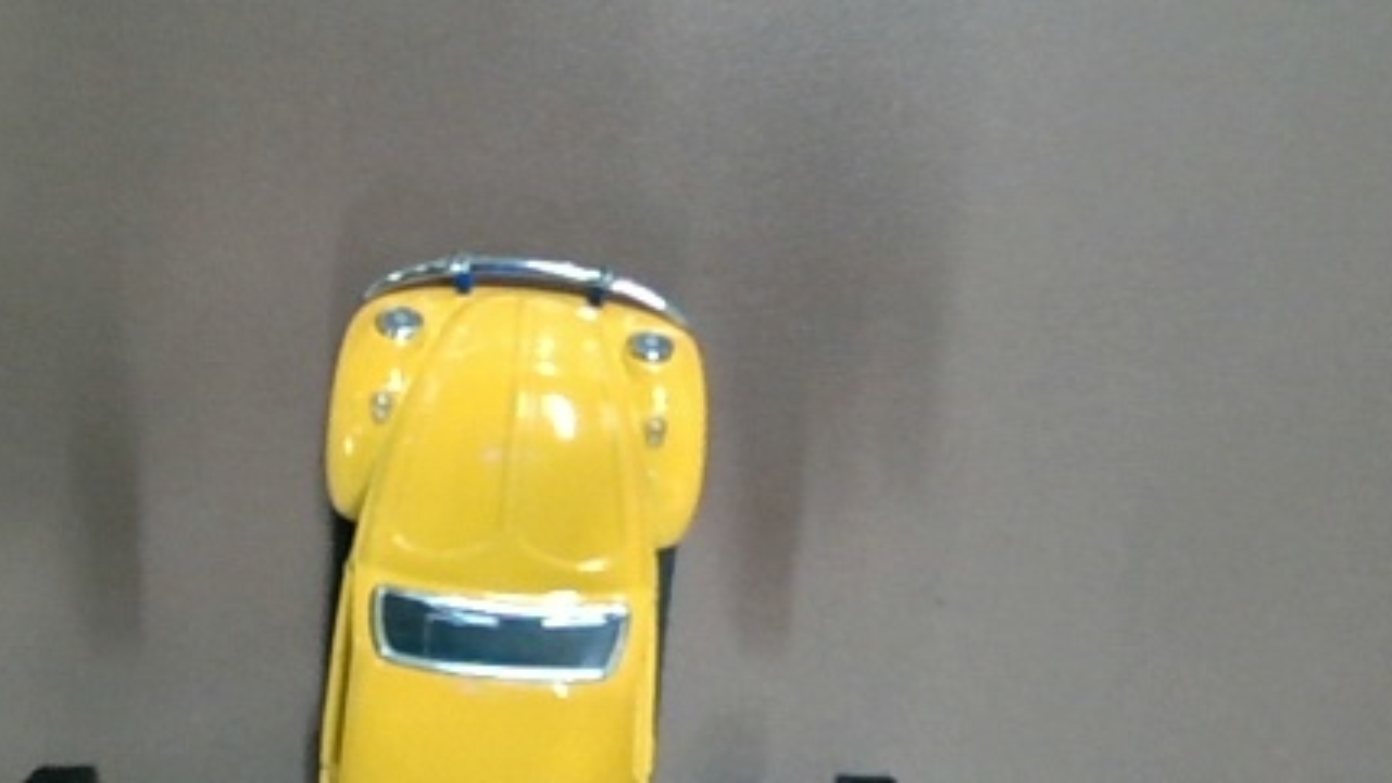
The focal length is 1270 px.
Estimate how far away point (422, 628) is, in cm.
14.4
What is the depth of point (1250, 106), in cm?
16.8
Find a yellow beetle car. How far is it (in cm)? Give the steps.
Location: (523, 396)
Edges: (335, 651), (656, 683)
Apparent span = sqrt((656 - 335)**2 + (683 - 651)**2) = 323 px
Physical span ~ 3.8 cm
Distance = focal length * physical span / apparent span = 1270 * 3.8 / 323 = 14.9 cm
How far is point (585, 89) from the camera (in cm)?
16.7
